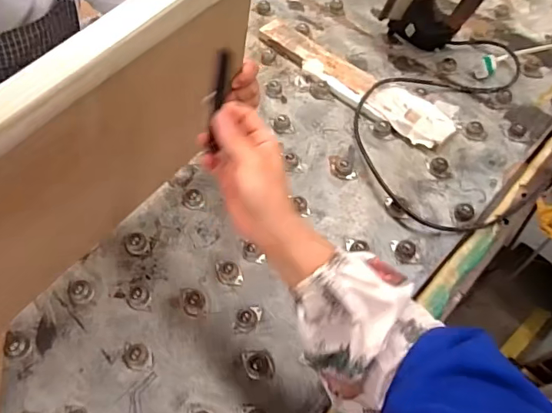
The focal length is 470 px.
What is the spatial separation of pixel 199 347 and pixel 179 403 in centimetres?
7.0

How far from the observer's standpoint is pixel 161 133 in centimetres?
56.3

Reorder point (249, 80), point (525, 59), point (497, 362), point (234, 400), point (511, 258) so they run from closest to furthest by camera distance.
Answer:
point (497, 362)
point (234, 400)
point (249, 80)
point (525, 59)
point (511, 258)

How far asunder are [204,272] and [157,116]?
23.1cm

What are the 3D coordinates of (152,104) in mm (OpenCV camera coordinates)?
(-133, -111, 506)

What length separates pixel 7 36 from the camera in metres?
0.68

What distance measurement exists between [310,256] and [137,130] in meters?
0.25

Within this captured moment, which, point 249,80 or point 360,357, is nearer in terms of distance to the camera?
point 360,357

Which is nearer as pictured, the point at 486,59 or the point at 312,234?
the point at 312,234

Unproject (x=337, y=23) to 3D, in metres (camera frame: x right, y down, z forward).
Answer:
(0.120, -0.357, 0.912)

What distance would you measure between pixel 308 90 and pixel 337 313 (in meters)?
0.51

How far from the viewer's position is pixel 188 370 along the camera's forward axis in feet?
1.92

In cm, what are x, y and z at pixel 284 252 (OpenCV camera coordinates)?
(0.7, 4.0, 40.7)

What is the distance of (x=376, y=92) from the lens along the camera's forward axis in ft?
2.61

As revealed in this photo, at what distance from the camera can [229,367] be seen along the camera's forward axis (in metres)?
0.58

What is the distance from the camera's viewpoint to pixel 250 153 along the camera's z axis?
40.6 cm

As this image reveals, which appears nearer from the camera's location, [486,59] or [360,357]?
[360,357]

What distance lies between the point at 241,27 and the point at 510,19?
0.64 metres

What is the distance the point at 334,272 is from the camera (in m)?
0.41

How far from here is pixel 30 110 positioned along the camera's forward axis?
0.37m

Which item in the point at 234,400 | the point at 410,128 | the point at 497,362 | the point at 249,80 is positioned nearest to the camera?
the point at 497,362

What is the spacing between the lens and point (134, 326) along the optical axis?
61.3 centimetres

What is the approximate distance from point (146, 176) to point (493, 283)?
1.31 metres
